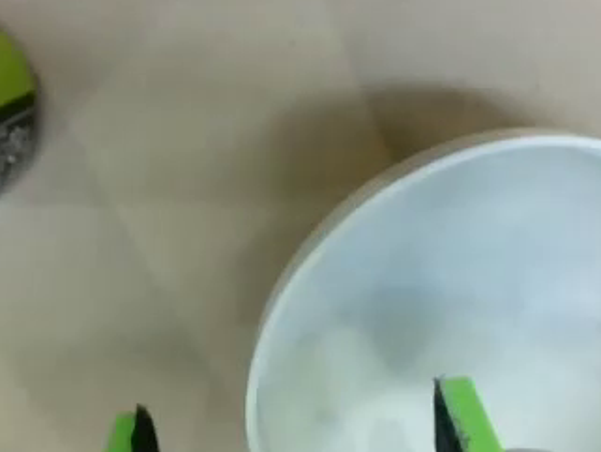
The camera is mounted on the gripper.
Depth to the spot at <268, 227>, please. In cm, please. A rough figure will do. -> 17 cm.
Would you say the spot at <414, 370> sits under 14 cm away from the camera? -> No.
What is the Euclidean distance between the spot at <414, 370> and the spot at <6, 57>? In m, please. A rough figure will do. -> 0.13 m.
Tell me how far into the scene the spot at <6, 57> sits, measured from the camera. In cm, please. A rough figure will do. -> 14 cm.
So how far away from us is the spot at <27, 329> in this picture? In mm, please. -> 176 mm.
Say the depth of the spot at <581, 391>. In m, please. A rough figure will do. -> 0.18 m.
